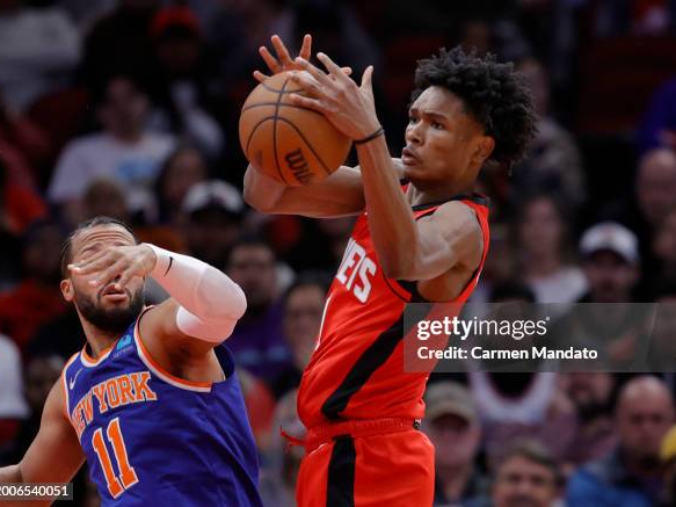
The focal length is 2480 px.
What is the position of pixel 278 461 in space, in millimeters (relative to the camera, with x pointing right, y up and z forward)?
(-335, -1174, 14017)

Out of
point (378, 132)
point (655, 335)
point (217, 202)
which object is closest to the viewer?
point (378, 132)

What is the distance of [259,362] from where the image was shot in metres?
15.9

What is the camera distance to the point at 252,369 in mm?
15889

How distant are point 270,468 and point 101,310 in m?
4.74

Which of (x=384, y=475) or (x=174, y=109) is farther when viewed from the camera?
(x=174, y=109)

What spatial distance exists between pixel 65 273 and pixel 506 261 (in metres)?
7.63

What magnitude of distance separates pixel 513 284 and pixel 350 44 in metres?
5.28

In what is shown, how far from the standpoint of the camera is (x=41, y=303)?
16.6 m

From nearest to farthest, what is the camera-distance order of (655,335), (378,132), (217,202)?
(378,132)
(655,335)
(217,202)

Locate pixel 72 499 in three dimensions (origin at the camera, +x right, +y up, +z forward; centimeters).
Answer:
(-142, -131, 1321)

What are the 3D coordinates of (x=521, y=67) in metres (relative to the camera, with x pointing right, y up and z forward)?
(1.42, 1.44, 19.21)

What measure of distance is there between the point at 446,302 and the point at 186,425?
1066 millimetres

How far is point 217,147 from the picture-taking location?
19837 millimetres

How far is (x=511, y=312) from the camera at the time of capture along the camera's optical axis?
15.0m

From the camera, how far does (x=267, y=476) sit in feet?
45.9

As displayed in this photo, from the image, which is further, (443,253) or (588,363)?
(588,363)

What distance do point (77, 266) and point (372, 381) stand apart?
1.49 m

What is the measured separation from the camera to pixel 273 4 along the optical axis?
21.0 m

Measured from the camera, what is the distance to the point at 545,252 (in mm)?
17253

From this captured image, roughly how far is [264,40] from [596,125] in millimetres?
2909

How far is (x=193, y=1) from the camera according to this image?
73.7 feet

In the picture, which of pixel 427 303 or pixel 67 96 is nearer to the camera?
pixel 427 303
